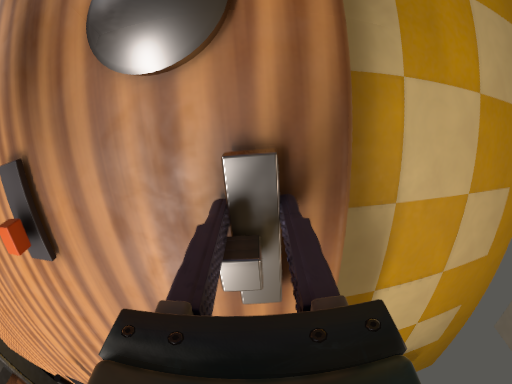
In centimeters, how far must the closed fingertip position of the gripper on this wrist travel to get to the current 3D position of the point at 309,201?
4.3

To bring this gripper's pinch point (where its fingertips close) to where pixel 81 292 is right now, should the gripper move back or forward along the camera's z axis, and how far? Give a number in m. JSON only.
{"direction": "forward", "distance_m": 0.052}

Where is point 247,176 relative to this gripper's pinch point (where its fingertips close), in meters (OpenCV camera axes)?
(-0.004, -0.020, -0.024)

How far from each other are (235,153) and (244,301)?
12.5 centimetres

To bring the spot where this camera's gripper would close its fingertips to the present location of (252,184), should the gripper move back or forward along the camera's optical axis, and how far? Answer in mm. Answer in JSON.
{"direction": "back", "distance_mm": 22}

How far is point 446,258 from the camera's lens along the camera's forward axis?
4.464 feet

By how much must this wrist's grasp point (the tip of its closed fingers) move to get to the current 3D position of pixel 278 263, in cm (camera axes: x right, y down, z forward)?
(1.8, 4.3, 0.1)

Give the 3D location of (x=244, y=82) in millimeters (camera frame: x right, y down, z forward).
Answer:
(-8, -73, 143)

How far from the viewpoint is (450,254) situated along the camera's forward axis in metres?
1.342

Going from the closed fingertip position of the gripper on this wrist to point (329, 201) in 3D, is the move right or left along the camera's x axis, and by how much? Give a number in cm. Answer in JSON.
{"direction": "right", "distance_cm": 5.8}

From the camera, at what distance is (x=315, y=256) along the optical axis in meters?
0.096

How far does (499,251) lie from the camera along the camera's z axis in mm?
1407

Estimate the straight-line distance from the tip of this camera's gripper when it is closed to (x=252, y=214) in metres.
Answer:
0.015

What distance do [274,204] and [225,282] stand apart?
5.9 cm

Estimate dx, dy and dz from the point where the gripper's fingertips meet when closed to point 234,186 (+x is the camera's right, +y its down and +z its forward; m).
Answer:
(-0.012, -0.014, -0.022)

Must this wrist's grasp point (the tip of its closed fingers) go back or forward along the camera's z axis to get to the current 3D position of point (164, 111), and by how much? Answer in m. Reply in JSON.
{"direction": "back", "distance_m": 0.019}

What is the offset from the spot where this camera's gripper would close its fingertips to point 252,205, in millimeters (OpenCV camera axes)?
(-1, -2, -17)

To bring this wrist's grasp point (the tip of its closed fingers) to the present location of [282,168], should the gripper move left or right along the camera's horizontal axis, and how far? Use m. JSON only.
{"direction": "right", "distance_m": 0.020}

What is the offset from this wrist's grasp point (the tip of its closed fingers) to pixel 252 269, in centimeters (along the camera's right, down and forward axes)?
(-0.1, 3.4, -3.9)

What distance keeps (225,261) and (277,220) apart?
0.155 feet
